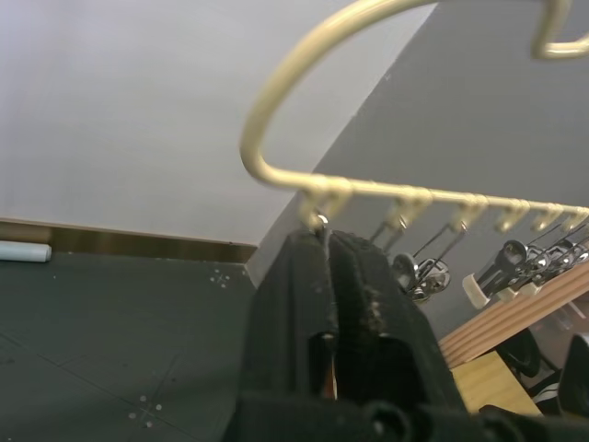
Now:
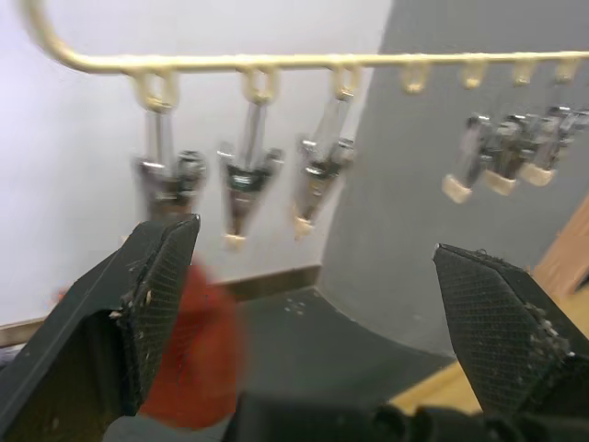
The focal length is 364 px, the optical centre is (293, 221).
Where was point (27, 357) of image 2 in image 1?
on the gripper
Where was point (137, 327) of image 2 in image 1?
on the gripper
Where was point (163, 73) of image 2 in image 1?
moved
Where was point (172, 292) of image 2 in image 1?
on the gripper
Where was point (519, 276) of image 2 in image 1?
on the gripper
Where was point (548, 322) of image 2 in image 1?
on the gripper
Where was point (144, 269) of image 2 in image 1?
on the gripper
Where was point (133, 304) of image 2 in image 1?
on the gripper
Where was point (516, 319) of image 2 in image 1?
on the gripper
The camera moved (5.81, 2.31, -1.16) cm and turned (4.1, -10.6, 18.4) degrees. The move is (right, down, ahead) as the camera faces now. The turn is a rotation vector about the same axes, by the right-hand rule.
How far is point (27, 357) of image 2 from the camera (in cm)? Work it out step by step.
Same point in image 1: it moves with the camera, so can't triangulate
Estimated depth ≈ 5.5 cm
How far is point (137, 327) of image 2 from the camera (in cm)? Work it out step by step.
Same point in image 1: it moves with the camera, so can't triangulate
Estimated depth ≈ 6.5 cm
